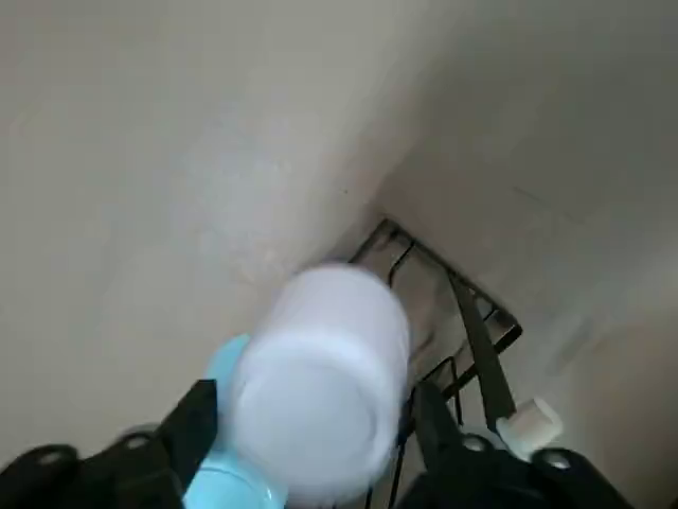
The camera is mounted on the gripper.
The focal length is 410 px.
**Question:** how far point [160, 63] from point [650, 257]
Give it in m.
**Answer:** 0.374 m

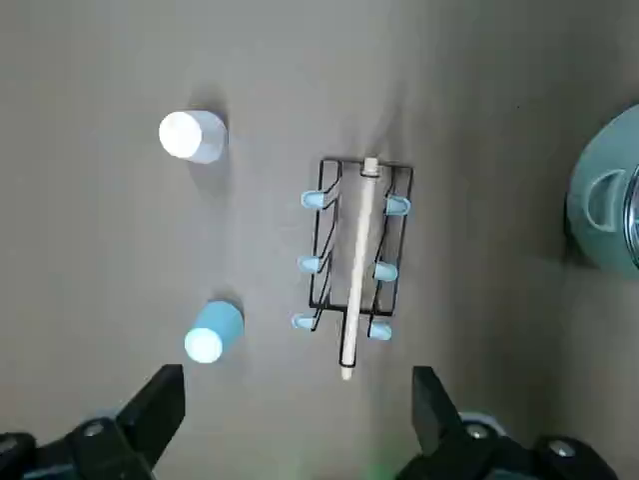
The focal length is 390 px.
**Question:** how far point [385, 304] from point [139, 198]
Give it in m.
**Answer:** 0.418 m

